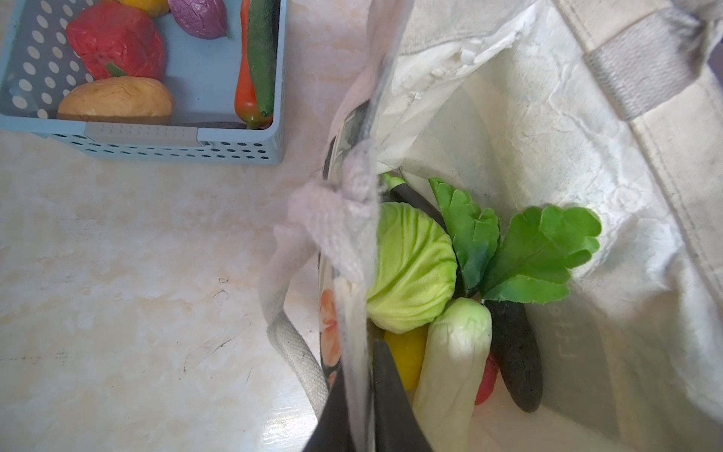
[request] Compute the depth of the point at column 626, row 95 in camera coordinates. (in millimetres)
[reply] 125mm
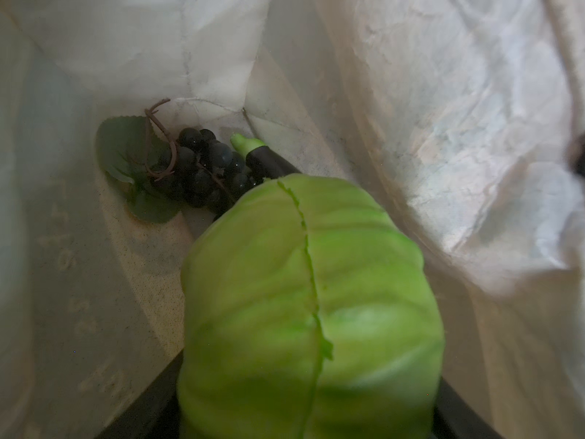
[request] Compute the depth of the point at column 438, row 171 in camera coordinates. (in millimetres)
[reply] 104mm
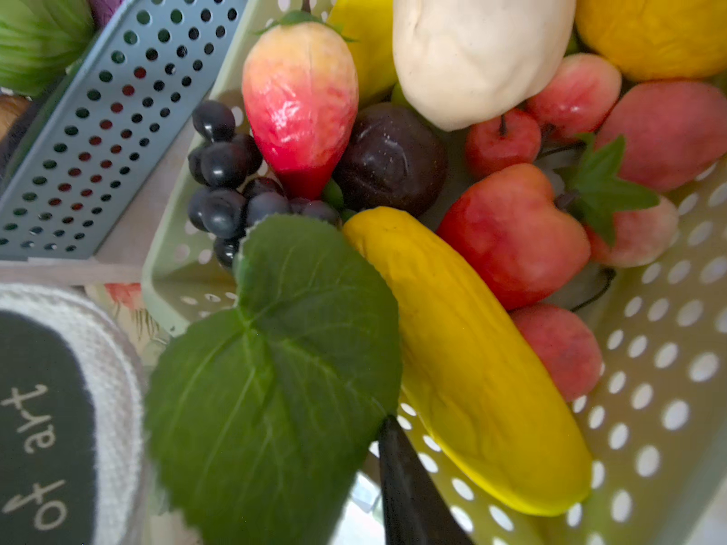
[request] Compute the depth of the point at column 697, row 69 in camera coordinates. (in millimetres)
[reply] 126mm
